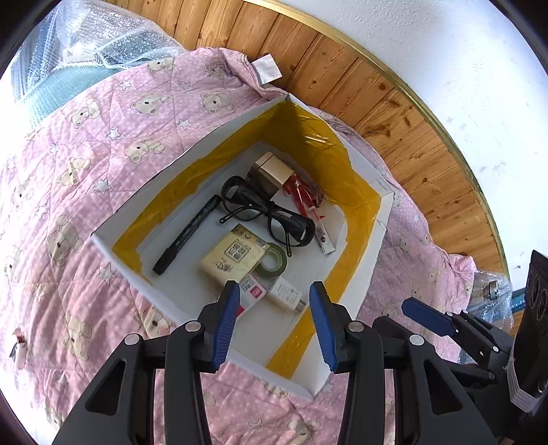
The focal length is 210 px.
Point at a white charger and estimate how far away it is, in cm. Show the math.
Pixel: (286, 298)
Opposite edges: (280, 307), (294, 287)
Apparent size = sqrt((294 - 280)^2 + (307 - 287)^2) = 24 px
Real size: about 3.2 cm
Depth = focal length * real size / apparent size = 210 * 3.2 / 24 = 28.0 cm
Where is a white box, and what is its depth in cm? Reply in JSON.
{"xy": [368, 274], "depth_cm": 20.6}
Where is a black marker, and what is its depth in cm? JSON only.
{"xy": [187, 234], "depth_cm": 25.4}
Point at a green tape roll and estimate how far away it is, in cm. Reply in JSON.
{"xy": [274, 262], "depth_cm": 29.3}
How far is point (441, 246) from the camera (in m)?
0.531
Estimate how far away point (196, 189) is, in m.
0.265
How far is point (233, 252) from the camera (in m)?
0.248
